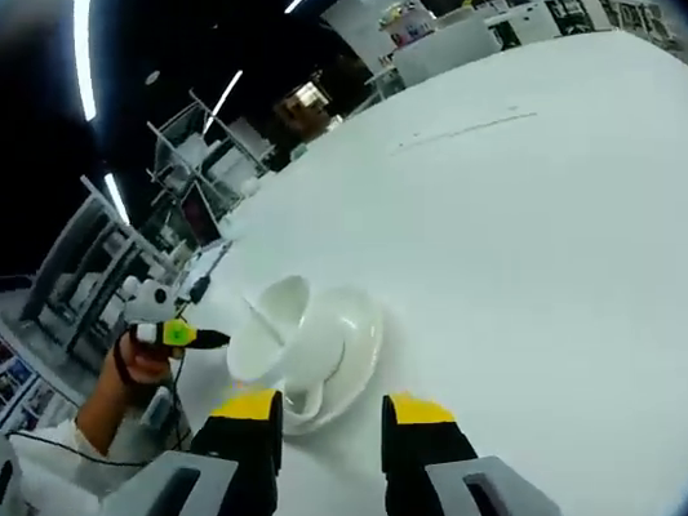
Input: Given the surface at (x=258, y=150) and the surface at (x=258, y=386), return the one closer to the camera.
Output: I'd say the surface at (x=258, y=386).
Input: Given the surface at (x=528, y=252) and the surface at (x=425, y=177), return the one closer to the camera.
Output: I'd say the surface at (x=528, y=252).
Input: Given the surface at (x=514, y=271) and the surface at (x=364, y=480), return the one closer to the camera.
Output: I'd say the surface at (x=364, y=480).
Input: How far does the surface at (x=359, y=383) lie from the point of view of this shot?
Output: Around 17.9 cm.
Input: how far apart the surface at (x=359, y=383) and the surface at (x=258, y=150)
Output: Approximately 549.6 cm.
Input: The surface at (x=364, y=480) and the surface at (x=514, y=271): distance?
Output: Looks like 18.3 cm.
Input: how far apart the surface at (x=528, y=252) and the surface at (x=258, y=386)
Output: Approximately 22.4 cm.
